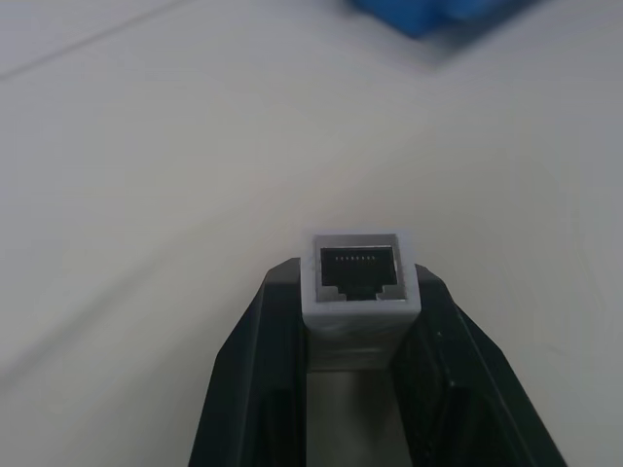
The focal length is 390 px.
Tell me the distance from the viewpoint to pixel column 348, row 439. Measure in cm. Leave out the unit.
8.3
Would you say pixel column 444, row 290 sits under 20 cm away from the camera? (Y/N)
Y
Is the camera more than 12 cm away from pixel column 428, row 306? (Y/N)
N
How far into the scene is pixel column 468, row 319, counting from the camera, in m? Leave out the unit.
0.068
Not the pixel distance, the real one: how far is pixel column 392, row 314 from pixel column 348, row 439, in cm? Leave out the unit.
3.5
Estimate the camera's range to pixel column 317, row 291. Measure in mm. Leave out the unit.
69
